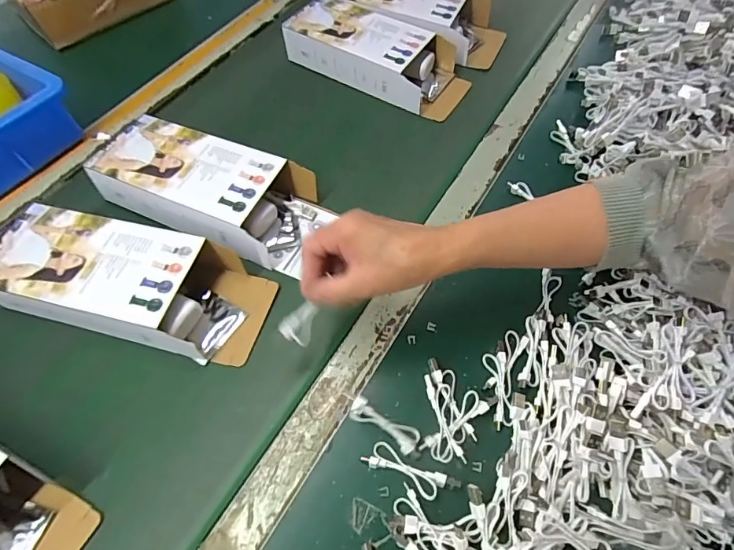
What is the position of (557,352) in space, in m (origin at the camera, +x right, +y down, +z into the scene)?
(0.179, 0.073, 0.398)

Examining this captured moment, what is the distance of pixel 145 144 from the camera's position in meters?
0.518

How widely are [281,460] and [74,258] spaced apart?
0.272 m

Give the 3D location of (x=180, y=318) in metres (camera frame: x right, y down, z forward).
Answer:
(-0.171, 0.041, 0.432)

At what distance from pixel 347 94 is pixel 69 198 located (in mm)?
369

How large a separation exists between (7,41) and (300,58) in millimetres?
493

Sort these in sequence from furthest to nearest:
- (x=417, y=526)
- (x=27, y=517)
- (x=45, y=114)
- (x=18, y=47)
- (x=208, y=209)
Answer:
1. (x=18, y=47)
2. (x=45, y=114)
3. (x=208, y=209)
4. (x=27, y=517)
5. (x=417, y=526)

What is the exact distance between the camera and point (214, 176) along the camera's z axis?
490mm

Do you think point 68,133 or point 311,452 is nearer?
point 311,452

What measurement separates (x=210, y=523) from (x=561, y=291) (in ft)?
1.236

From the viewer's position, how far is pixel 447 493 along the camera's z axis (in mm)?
351

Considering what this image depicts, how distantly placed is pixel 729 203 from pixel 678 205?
0.167 ft

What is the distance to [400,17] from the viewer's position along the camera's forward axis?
614mm

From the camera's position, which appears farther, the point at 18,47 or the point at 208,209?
the point at 18,47

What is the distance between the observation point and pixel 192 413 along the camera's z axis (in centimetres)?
41.9

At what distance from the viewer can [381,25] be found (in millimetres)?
608

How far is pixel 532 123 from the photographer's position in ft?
1.828

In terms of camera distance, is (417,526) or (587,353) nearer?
(417,526)

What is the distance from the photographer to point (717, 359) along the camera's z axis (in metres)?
0.324

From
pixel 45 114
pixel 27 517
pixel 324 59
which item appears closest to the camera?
pixel 27 517

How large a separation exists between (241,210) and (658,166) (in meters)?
0.383

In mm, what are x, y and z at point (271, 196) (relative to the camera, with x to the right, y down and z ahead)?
(-107, -89, 518)

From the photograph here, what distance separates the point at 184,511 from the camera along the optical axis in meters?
0.375
